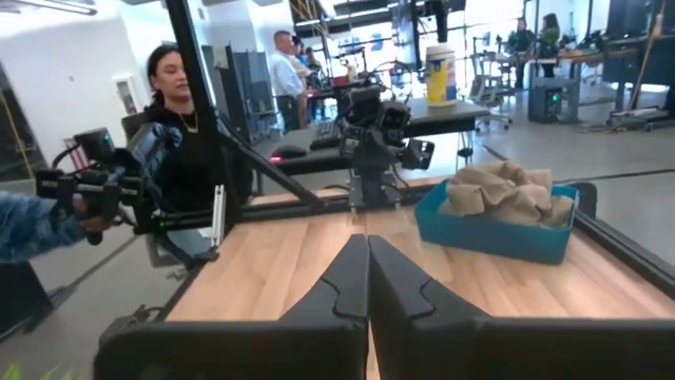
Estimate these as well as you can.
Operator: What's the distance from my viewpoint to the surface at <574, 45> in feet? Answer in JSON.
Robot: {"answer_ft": 14}
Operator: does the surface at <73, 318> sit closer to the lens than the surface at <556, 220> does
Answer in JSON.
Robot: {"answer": false}
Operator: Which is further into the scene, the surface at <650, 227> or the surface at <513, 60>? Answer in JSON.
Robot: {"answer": "surface at <513, 60>"}
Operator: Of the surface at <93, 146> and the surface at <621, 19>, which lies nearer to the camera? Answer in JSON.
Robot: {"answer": "surface at <93, 146>"}
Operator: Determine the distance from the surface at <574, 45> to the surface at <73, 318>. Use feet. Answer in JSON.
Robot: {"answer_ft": 19}
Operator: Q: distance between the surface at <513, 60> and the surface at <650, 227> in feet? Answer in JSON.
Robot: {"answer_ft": 10}
